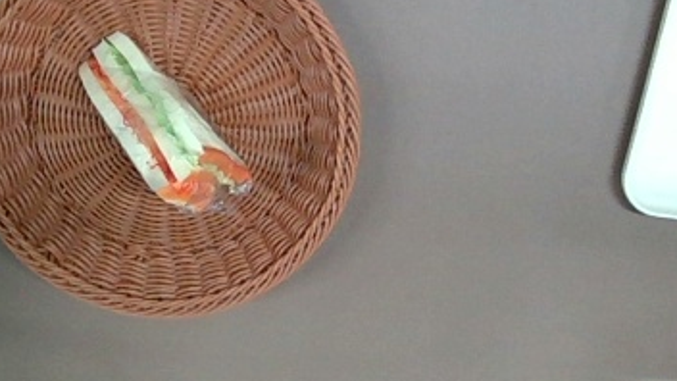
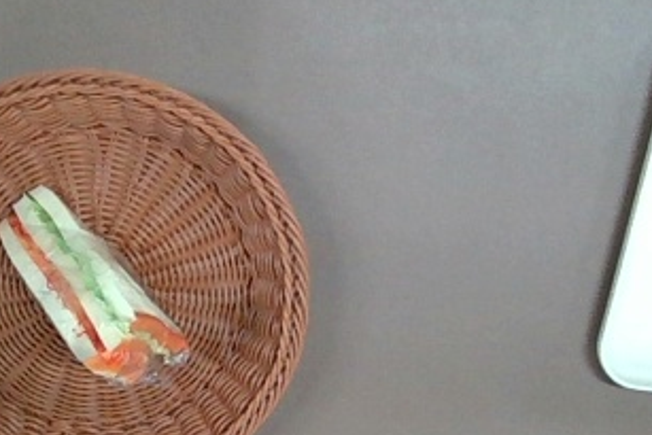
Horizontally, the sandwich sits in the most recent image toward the left.
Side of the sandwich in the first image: left.
